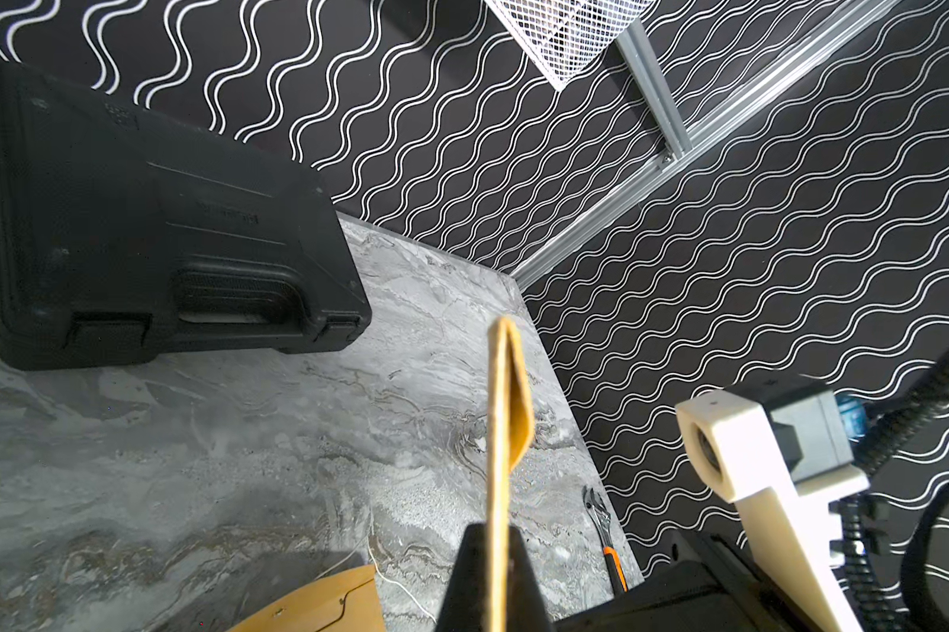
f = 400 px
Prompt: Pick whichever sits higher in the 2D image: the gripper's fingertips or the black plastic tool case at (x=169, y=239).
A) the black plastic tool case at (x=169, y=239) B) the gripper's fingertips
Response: A

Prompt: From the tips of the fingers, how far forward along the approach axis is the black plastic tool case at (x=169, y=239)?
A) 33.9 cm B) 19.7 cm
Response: B

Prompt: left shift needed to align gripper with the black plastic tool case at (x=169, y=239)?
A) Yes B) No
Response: A

